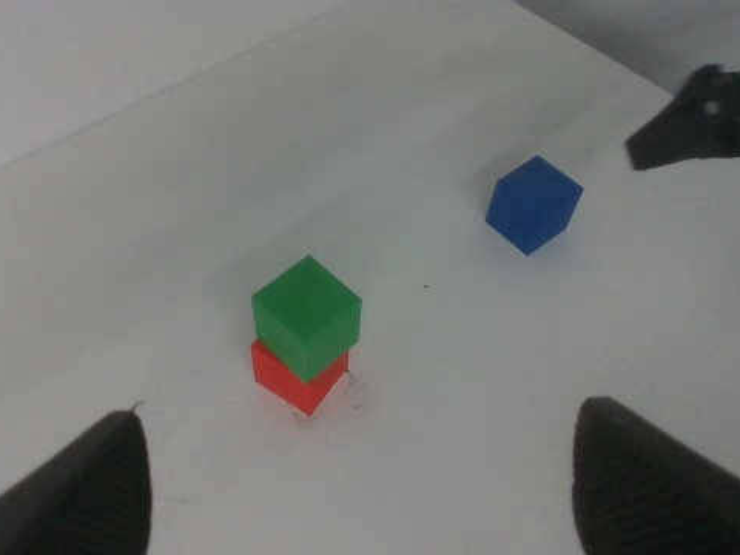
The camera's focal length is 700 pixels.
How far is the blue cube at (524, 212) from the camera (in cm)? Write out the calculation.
Real size ≈ 6.6 cm
Endpoints: (506, 236), (558, 171)
Size in pixels = √((558 - 506)² + (236 - 171)²) = 83 px
Distance = focal length × real size / size in pixels = 700 × 6.6 / 83 = 55.7 cm
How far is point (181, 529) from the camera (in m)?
0.450
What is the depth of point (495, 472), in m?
0.472
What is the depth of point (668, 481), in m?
0.087
